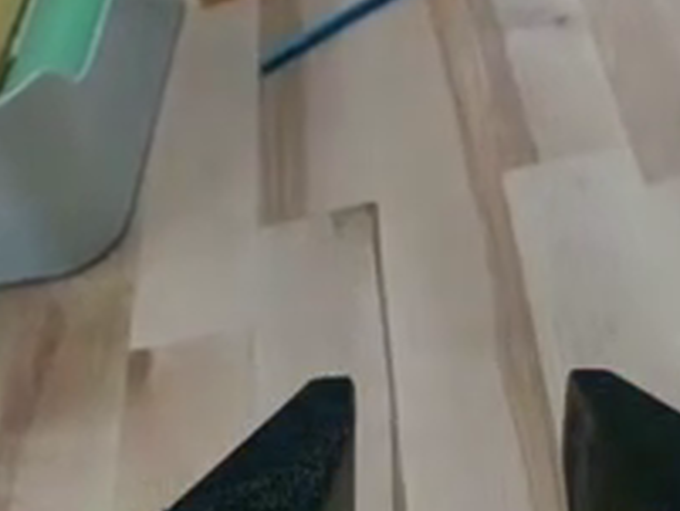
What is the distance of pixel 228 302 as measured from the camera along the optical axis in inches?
14.45

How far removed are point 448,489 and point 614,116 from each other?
0.150 meters

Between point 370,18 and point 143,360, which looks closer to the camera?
point 143,360

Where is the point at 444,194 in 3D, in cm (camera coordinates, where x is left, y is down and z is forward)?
(-3.6, -2.1, 37.4)

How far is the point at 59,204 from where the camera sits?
1.222 ft

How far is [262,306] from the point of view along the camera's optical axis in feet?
1.188

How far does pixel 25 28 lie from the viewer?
420mm

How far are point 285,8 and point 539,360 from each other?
221mm

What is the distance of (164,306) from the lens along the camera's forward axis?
37.4 cm

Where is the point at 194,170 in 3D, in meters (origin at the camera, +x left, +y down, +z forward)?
(0.055, -0.032, 0.418)

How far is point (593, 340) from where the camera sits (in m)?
0.319

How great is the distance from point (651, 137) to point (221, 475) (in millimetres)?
310

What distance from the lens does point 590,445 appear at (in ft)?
0.310

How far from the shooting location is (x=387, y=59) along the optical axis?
0.430m

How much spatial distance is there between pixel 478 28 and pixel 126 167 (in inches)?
5.76

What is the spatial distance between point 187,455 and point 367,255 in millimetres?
87

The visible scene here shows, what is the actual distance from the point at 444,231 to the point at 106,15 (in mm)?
150

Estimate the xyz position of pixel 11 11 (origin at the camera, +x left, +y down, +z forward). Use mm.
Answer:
(126, -93, 419)

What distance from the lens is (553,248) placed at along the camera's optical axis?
0.345m
